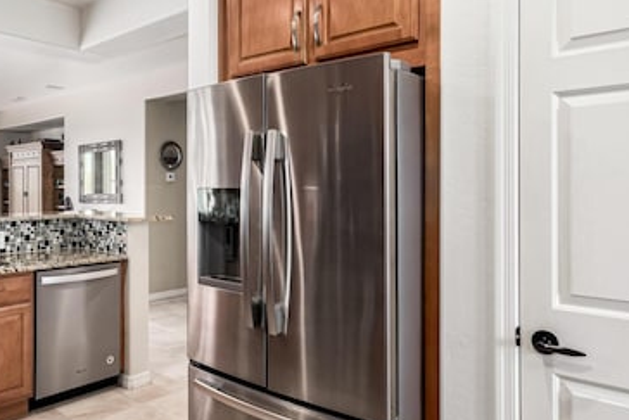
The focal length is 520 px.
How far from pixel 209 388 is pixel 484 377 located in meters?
1.03

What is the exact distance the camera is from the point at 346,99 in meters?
1.71

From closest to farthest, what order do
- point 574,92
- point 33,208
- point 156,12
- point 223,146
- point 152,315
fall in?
point 574,92
point 223,146
point 156,12
point 152,315
point 33,208

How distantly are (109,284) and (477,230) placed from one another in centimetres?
253

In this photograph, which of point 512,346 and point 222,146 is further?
point 222,146

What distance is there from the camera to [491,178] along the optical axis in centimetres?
171

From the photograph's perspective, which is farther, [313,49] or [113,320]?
[113,320]

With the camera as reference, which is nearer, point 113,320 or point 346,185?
point 346,185

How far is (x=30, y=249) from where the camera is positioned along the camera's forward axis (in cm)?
355

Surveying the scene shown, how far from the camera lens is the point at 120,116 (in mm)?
6127

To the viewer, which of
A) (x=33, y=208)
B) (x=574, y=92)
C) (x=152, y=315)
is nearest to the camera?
(x=574, y=92)

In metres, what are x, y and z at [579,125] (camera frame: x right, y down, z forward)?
(0.72, -0.24, 1.59)

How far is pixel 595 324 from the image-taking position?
158 centimetres

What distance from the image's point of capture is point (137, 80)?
5873 mm

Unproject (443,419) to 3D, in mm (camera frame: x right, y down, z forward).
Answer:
(396, 671, 1807)

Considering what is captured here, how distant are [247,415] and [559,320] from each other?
110 cm

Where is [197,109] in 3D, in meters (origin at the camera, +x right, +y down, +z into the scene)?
(-0.49, -0.42, 2.11)

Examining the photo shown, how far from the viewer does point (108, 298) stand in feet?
11.0

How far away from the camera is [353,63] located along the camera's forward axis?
1681 mm

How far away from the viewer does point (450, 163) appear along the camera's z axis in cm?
179

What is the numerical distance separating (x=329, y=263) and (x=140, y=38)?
266 cm

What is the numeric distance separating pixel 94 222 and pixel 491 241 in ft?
9.63

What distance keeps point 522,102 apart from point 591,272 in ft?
1.68
